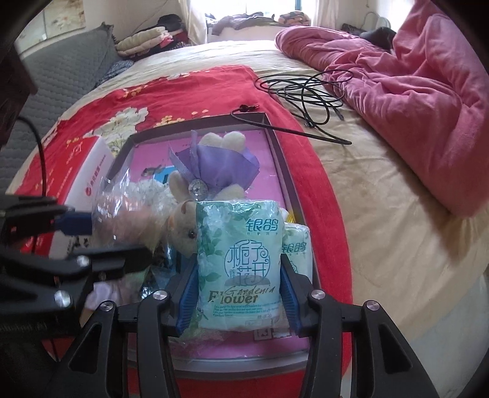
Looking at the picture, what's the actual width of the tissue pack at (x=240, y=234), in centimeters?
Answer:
4.5
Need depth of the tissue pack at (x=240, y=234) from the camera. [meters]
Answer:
0.101
